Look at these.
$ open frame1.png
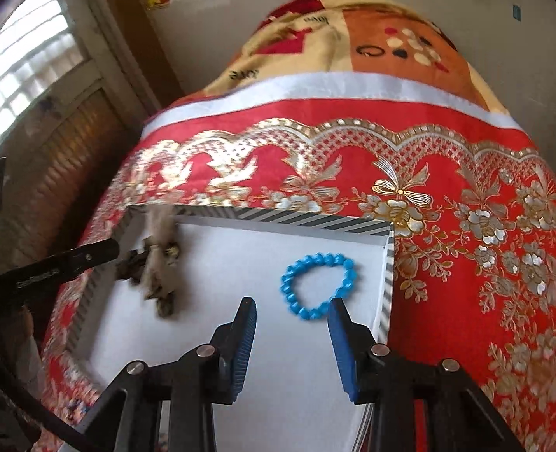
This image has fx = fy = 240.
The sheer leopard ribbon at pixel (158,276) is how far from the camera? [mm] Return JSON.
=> {"value_mm": 215}
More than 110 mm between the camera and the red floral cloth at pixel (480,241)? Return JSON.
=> {"value": true}
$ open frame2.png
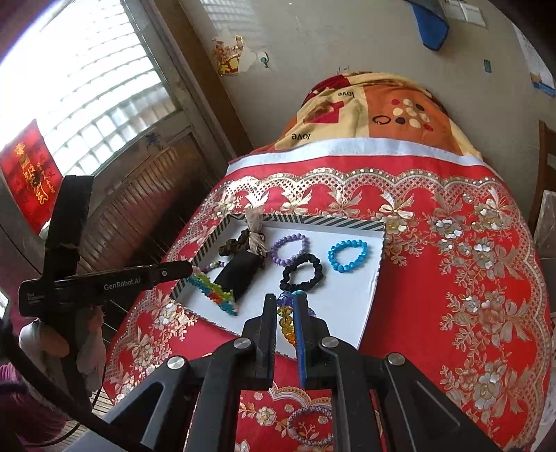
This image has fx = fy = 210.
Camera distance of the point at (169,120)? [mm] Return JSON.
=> {"value_mm": 578}
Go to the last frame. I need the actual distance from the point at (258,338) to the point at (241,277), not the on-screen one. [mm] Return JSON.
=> {"value_mm": 272}
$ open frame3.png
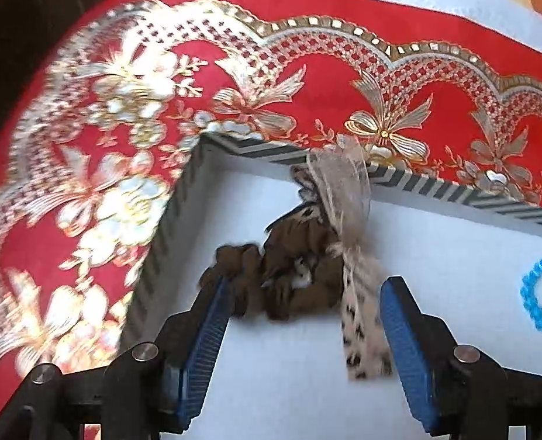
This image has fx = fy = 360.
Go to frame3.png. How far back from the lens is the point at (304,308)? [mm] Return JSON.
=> {"value_mm": 185}
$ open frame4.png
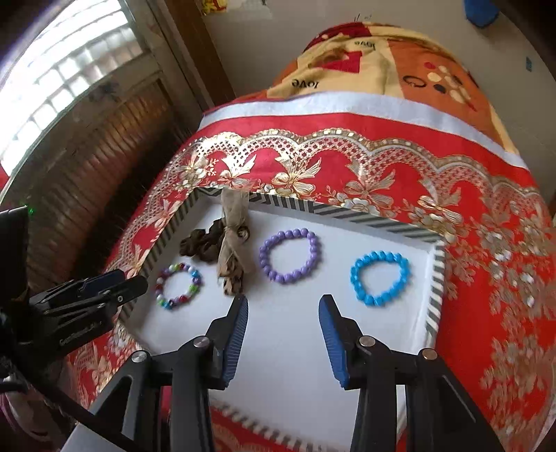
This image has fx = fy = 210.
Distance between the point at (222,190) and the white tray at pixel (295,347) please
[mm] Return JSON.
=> {"value_mm": 218}
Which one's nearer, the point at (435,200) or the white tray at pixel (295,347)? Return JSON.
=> {"value": "white tray at pixel (295,347)"}
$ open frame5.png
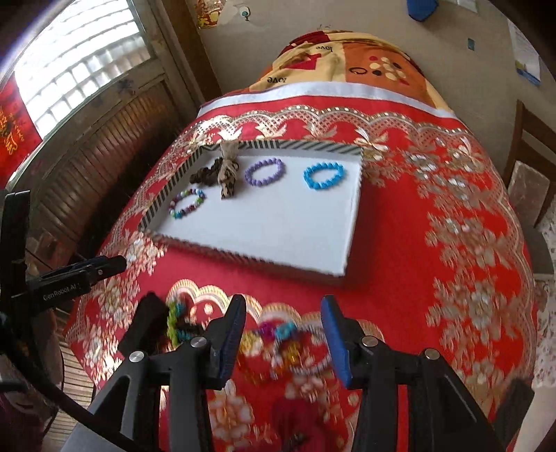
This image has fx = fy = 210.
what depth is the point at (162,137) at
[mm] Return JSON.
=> {"value_mm": 613}
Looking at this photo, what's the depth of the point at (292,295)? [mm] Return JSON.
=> {"value_mm": 237}
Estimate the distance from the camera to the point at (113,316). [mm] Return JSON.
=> {"value_mm": 270}
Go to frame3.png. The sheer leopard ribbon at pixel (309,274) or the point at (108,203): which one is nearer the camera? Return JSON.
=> {"value": "sheer leopard ribbon at pixel (309,274)"}
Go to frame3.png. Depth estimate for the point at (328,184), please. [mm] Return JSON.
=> {"value_mm": 190}
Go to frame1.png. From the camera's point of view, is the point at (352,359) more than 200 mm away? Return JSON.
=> {"value": false}
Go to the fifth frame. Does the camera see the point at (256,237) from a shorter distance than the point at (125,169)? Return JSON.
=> {"value": true}
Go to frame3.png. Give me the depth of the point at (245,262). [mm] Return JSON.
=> {"value_mm": 190}
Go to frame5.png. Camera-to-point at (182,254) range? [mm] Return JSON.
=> {"value_mm": 302}
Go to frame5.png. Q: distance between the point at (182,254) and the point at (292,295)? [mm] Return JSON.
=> {"value_mm": 179}
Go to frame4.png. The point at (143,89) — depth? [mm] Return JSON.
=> {"value_mm": 373}
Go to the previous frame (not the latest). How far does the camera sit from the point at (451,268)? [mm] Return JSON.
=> {"value_mm": 186}
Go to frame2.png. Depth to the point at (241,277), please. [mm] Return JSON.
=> {"value_mm": 346}
